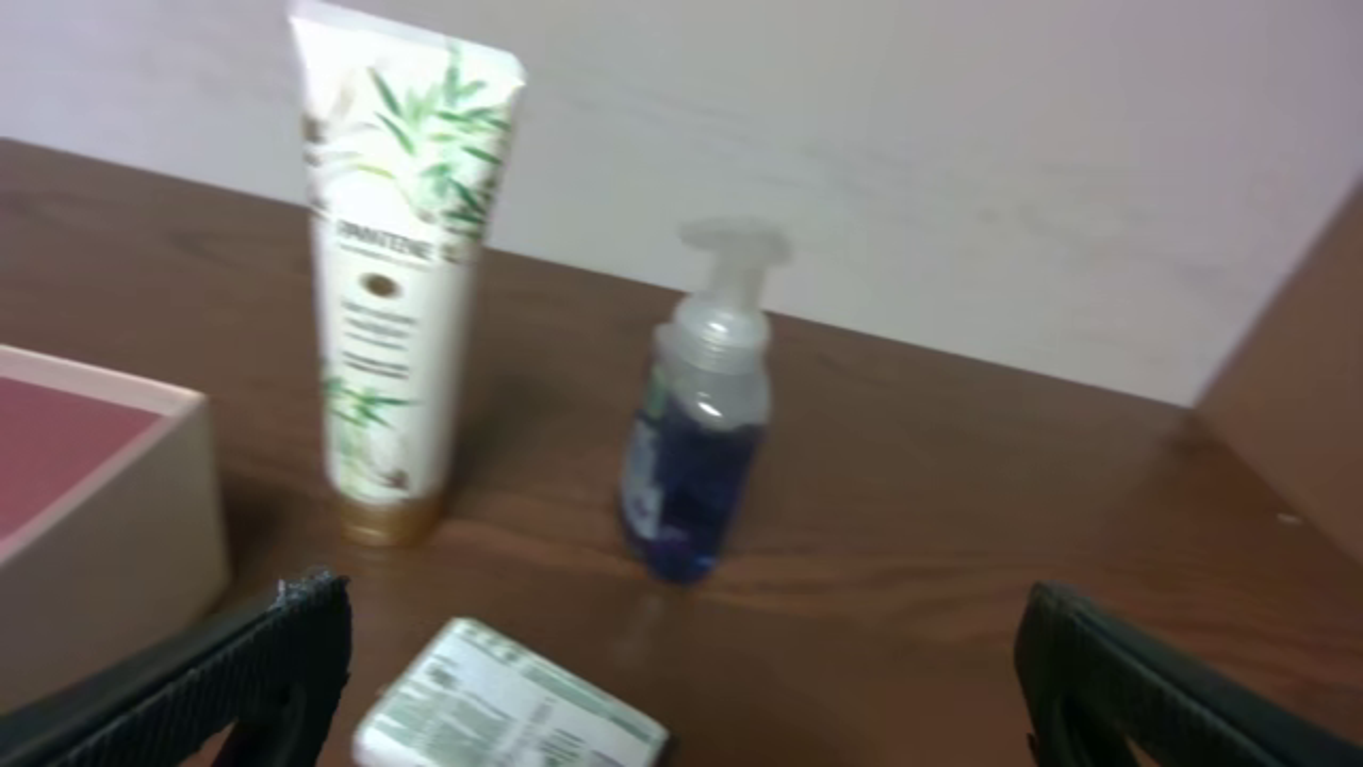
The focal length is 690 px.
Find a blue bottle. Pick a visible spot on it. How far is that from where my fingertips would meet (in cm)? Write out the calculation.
Where the fingertips would meet: at (673, 634), depth ≈ 9.5 cm
Blue bottle: at (703, 416), depth ≈ 28.6 cm
Forward = object depth - fingertip depth = 28.6 - 9.5 = 19.1 cm
Right of the fingertips ≈ 1.2 cm
Down from the fingertips ≈ -2.0 cm
Straight-line distance = √(forward² + right² + down²) = √(19.1² + 1.2² + (-2.0)²) = 19.2 cm
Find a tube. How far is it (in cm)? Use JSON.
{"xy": [409, 92], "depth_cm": 22.7}
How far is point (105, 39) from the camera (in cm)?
52.4
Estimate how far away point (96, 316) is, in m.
0.399
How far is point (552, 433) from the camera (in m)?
0.406
